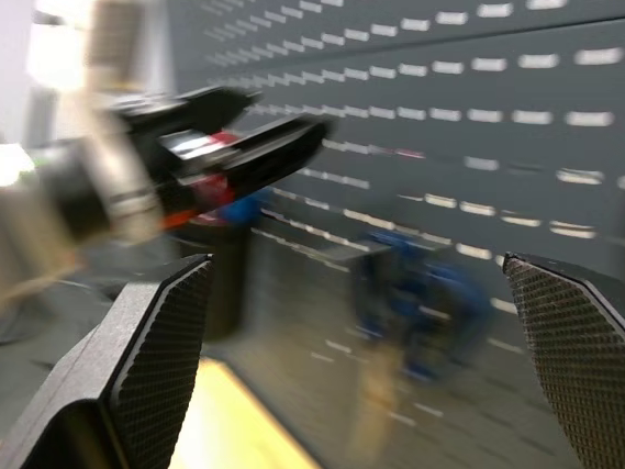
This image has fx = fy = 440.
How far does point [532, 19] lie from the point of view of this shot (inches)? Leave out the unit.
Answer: 7.0
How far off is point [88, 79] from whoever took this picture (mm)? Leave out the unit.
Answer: 164
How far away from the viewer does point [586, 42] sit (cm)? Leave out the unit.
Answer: 16.5
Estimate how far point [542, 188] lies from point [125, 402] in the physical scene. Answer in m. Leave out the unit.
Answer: 0.185
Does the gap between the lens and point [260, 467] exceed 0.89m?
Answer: no
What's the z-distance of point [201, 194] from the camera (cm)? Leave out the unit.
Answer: 21.0
